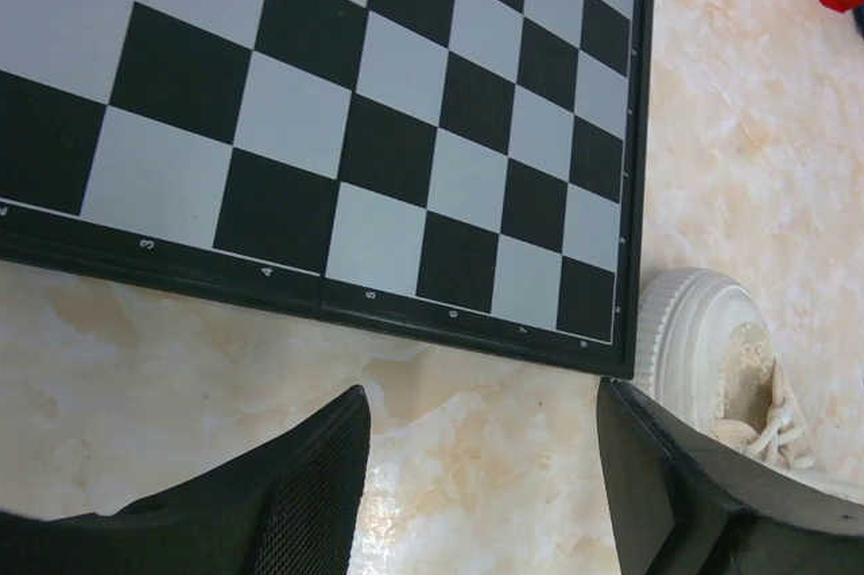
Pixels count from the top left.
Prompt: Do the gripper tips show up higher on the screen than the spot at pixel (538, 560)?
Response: Yes.

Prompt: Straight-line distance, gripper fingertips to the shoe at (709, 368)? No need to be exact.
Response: The shoe at (709, 368) is 17cm away.

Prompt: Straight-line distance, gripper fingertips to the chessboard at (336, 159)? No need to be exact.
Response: The chessboard at (336, 159) is 11cm away.

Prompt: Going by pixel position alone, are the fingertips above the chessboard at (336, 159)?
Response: No.

